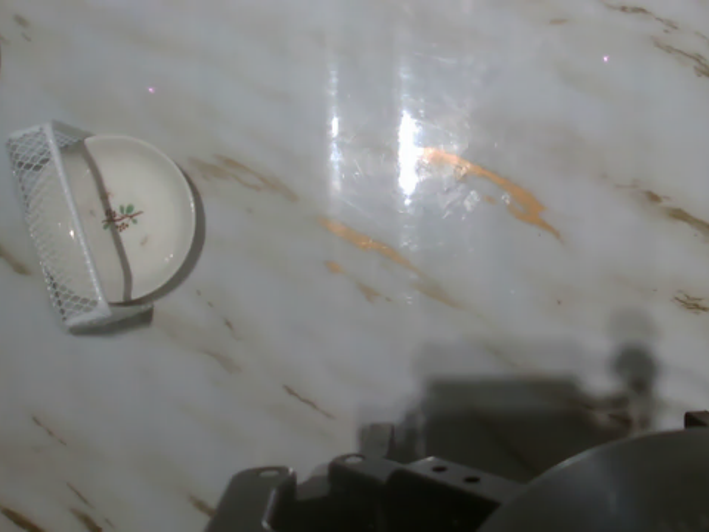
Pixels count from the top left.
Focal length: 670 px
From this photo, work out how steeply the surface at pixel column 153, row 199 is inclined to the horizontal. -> About 2°
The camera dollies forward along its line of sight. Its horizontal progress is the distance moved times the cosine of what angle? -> About 84°
